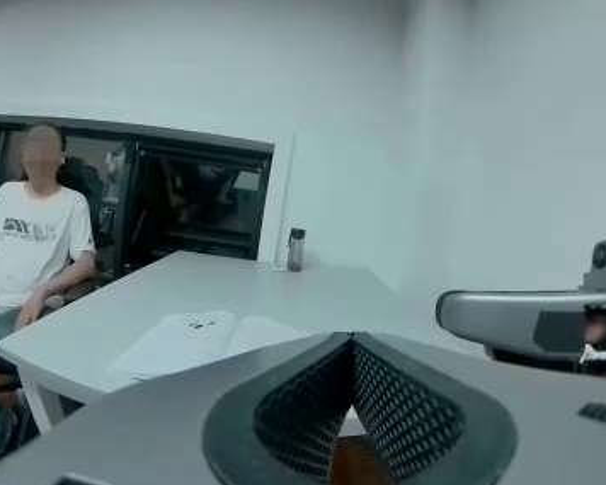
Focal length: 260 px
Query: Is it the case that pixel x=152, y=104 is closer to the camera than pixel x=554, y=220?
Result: No.
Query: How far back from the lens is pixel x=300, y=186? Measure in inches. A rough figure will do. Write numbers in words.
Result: Fifty-two inches.
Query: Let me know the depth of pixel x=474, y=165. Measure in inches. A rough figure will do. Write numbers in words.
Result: Thirty-five inches.
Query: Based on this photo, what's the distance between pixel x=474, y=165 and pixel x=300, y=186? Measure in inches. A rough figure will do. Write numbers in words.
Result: Thirty-three inches.
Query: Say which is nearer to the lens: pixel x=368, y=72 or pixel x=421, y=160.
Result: Pixel x=421, y=160.
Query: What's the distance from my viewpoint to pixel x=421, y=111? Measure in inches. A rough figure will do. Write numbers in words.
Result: Thirty-eight inches.
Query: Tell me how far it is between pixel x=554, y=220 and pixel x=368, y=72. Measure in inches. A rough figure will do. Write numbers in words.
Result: Forty-eight inches.
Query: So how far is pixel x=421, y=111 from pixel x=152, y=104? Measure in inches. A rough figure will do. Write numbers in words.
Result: Fifty-four inches.
